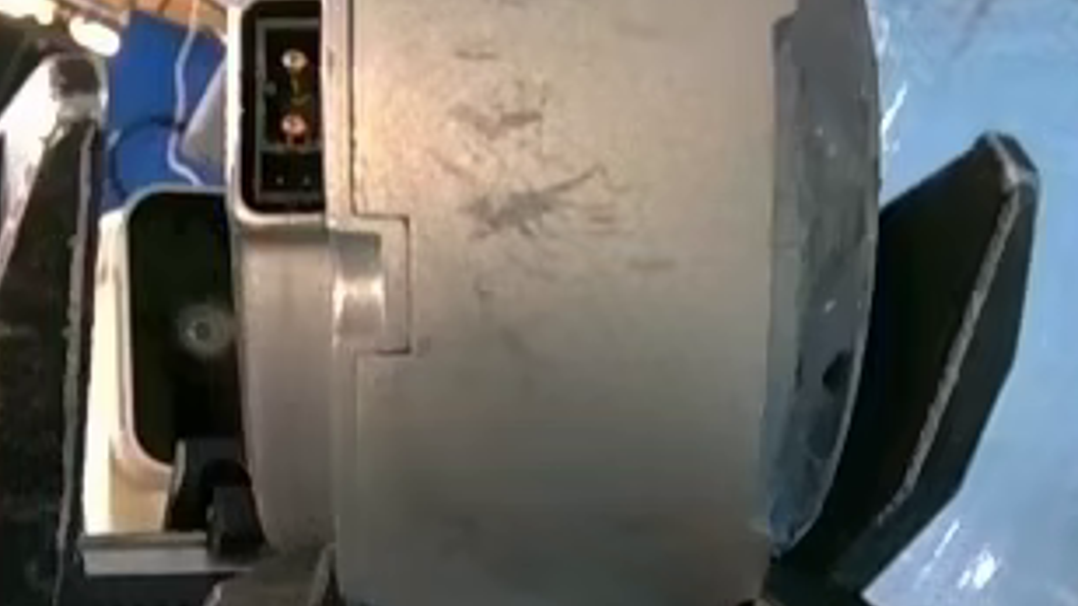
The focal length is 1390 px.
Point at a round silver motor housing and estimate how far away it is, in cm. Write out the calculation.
Location: (558, 211)
Edge pixels: (232, 196), (876, 196)
Span in pixels = 876 - 232 = 644 px
Real span ≈ 4.2 cm
Depth = focal length * real span / span in pixels = 1390 * 4.2 / 644 = 9.1 cm
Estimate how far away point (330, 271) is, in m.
0.089
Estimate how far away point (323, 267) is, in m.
0.089
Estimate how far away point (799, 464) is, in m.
0.098
